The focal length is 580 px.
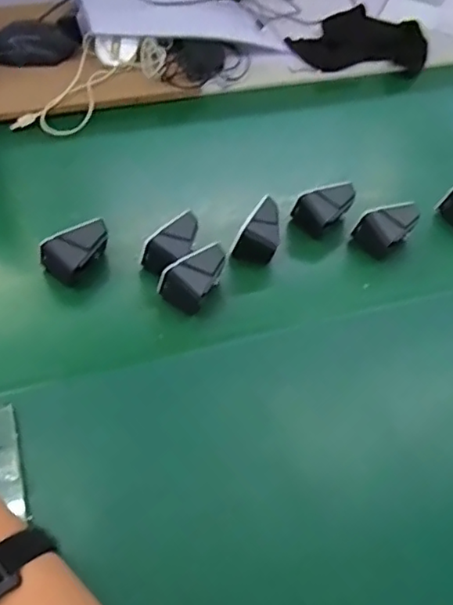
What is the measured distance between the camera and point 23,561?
0.346 m

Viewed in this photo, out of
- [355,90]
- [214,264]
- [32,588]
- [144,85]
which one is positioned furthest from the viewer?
[355,90]

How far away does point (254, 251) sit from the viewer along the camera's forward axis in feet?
1.918

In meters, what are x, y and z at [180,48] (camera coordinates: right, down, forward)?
(-0.063, -0.349, 0.776)

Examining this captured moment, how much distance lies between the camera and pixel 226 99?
77.3 centimetres

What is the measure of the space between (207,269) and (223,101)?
0.333 metres

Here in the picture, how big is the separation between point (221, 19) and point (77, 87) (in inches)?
9.96

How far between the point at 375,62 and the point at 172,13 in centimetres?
30.3

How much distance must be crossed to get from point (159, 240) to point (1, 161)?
0.859ft

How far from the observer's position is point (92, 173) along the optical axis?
0.706 meters

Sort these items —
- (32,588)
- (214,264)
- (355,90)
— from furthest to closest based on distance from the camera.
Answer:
(355,90) > (214,264) > (32,588)

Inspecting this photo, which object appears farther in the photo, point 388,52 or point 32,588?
point 388,52

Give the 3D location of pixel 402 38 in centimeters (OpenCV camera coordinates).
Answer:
(26.3, -39.6, 86.4)

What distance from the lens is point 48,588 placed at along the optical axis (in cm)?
33.5

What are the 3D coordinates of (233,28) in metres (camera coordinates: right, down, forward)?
(0.010, -0.402, 0.833)

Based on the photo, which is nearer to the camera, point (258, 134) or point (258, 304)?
point (258, 304)

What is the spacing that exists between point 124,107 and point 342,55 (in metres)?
0.356

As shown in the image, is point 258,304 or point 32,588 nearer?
point 32,588

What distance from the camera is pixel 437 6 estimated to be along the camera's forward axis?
3.236ft

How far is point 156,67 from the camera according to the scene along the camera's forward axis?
0.761 meters

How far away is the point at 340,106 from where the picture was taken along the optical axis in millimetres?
830

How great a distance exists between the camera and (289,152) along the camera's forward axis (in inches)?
32.55
